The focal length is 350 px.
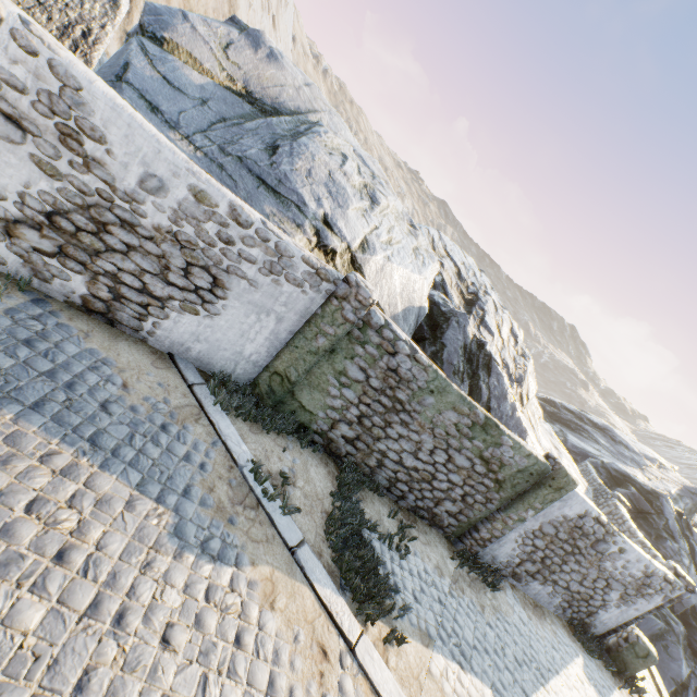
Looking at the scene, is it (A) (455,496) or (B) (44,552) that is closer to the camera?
(B) (44,552)

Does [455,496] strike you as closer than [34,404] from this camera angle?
No

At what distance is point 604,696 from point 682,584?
3.66m

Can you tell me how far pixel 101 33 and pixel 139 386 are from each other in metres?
5.31

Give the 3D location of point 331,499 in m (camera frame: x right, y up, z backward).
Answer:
(-0.32, -2.85, -6.58)

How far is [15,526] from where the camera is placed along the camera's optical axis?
3174 mm

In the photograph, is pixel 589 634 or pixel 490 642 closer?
pixel 490 642

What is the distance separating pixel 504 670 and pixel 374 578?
3446 mm

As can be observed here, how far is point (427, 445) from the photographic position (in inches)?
296

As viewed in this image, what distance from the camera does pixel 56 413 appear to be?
4.14 m

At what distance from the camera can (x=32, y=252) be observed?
498cm

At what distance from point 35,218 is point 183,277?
1941 millimetres

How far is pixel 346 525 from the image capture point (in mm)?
6129

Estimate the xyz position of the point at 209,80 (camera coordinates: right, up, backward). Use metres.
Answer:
(-3.10, 6.00, -7.79)

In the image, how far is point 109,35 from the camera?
5.27m

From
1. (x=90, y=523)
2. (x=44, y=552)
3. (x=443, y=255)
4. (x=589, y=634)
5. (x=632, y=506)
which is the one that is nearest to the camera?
(x=44, y=552)

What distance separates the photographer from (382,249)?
8.30 metres

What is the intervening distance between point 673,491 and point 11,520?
100 feet

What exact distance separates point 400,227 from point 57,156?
7.83m

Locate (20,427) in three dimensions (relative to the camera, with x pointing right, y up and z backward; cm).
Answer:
(-355, -85, -377)

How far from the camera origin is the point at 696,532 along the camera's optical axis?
17625 millimetres

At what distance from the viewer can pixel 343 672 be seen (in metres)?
4.35

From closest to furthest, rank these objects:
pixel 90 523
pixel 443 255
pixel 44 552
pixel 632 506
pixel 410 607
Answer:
pixel 44 552 < pixel 90 523 < pixel 410 607 < pixel 443 255 < pixel 632 506
